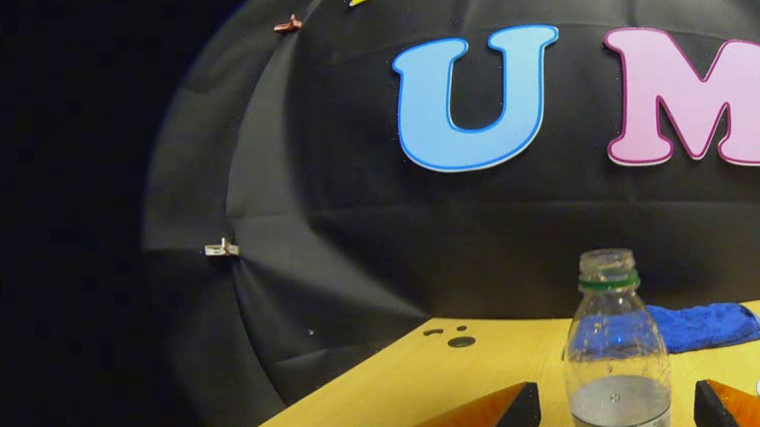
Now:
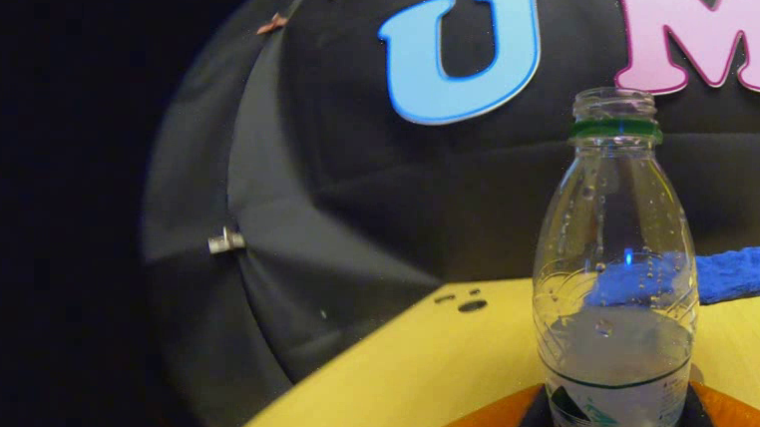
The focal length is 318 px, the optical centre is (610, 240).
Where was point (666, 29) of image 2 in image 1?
[659, 100]
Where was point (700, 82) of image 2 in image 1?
[683, 154]
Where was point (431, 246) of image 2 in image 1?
[422, 282]
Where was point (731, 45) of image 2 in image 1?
[716, 117]
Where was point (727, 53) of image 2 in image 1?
[711, 125]
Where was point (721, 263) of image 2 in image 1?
[689, 318]
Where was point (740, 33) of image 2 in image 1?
[725, 105]
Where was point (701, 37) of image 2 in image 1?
[690, 109]
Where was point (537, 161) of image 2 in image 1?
[530, 215]
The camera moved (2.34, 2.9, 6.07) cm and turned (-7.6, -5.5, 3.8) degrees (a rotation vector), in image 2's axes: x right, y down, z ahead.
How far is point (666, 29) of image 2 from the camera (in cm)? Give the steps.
Match in image 1: (659, 100)
Lens distortion: too large to triangulate
Depth ~ 38.8 cm
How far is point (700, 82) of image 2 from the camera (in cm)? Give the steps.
Match in image 1: (683, 154)
Lens distortion: too large to triangulate
Depth ~ 42.7 cm
